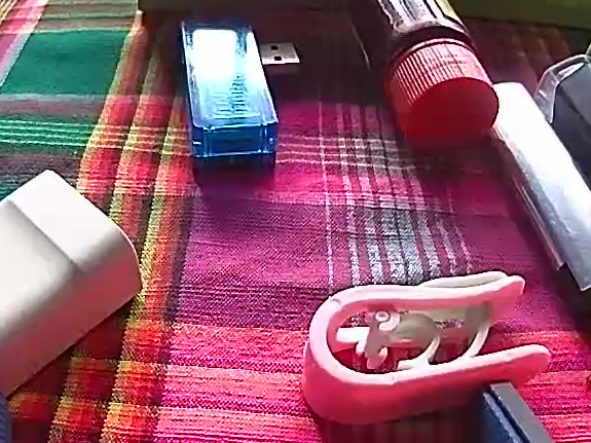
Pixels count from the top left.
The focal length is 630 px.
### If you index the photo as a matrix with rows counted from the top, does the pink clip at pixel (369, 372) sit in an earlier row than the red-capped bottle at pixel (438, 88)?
No.

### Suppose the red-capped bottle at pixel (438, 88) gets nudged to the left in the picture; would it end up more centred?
Yes.

